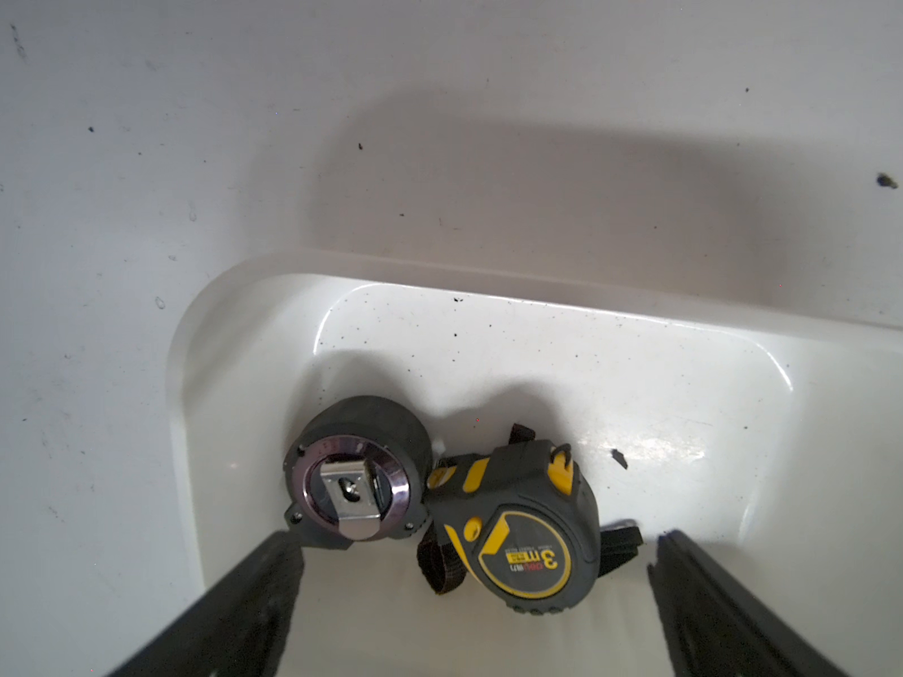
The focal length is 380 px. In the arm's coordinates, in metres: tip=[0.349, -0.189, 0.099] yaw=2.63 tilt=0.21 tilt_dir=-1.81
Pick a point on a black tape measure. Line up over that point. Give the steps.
Black tape measure: at (511, 501)
Where the gripper would land: (488, 399)
Offset right in the picture ≈ 0.010 m
Offset up in the picture ≈ -0.020 m
Picture right, in the arm's axes = (cos(yaw), sin(yaw)) = (cos(2.63), sin(2.63)) = (-0.872, 0.490)
Picture up, in the arm's axes = (-sin(yaw), cos(yaw)) = (-0.490, -0.872)
Move = offset right * picture right + offset up * picture up = 0.010 * (-0.872, 0.490) + (-0.020) * (-0.490, -0.872) = (0.001, 0.022) m
Target = tip + move = (0.349, -0.189) + (0.001, 0.022) = (0.350, -0.167) m
Distance to move = sqrt(0.001^2 + 0.022^2) = 0.022 m
Lined up before moving (within 0.02 m)? 0.022 >= 0.02, so no
